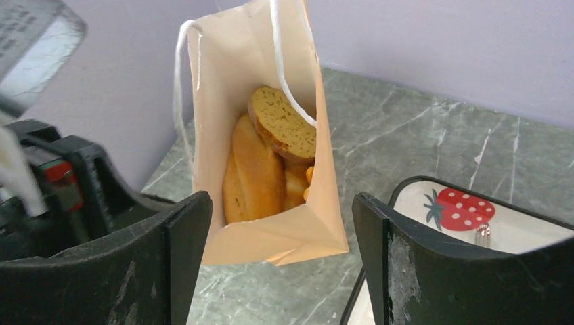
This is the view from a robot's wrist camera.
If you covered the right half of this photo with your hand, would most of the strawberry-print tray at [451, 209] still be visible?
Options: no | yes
no
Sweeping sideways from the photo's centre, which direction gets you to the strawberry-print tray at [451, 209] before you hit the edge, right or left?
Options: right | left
right
